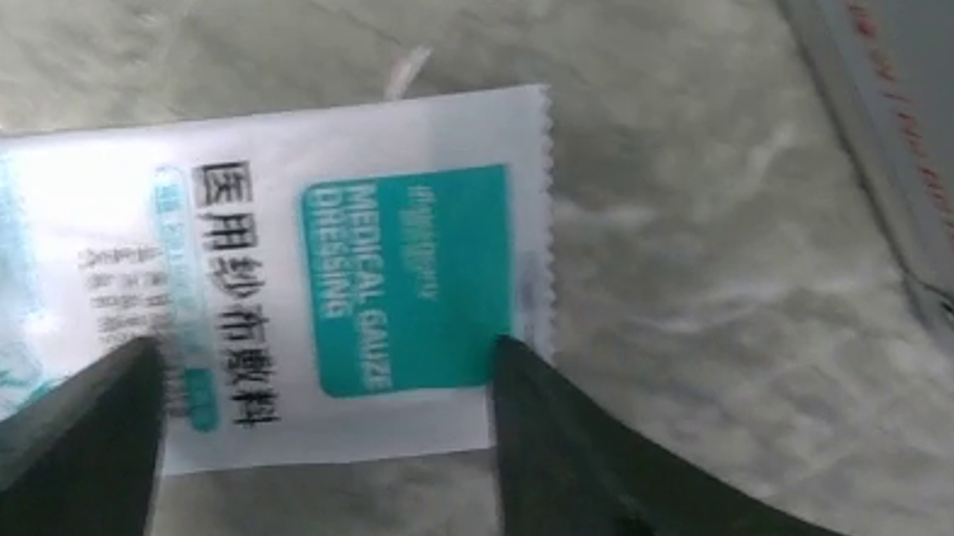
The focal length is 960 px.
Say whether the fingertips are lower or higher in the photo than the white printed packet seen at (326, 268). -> lower
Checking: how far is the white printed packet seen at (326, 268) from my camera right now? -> 14.9 centimeters
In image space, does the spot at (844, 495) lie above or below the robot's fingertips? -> below
